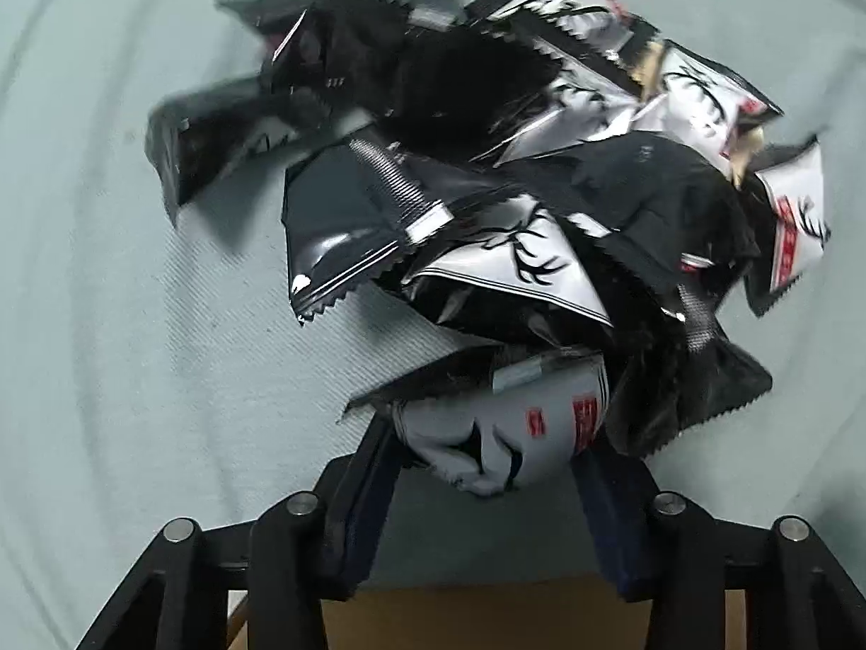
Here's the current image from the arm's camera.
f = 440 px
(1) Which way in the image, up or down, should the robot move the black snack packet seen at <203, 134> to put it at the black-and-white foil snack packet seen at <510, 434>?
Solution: down
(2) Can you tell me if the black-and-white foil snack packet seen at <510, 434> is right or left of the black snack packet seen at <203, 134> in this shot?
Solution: right
